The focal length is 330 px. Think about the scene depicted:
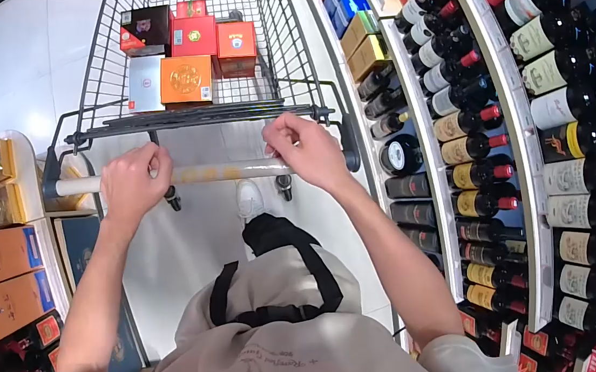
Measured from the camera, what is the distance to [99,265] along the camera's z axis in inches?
15.00

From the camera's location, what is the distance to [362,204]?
1.388 feet

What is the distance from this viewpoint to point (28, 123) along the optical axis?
4.157 ft

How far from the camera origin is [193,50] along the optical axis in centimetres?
72.5

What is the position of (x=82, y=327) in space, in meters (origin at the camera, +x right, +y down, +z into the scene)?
(-0.270, 0.189, 0.335)

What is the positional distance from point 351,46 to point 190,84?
83.5cm

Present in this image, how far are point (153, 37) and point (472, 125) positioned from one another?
860 mm

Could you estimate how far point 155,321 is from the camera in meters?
1.33

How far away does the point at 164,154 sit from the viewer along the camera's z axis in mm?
442

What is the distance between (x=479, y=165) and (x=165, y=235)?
1234 millimetres

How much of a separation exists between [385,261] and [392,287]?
3.8cm

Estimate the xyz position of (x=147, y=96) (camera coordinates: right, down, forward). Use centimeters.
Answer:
(-36.8, -23.0, 74.9)

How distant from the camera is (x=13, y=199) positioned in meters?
0.76

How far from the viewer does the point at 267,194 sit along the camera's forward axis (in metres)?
1.39

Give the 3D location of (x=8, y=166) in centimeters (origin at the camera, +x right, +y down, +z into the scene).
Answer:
(-91.6, -6.7, 76.4)

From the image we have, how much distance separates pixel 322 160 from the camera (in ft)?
1.40

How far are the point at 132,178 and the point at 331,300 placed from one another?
0.34m
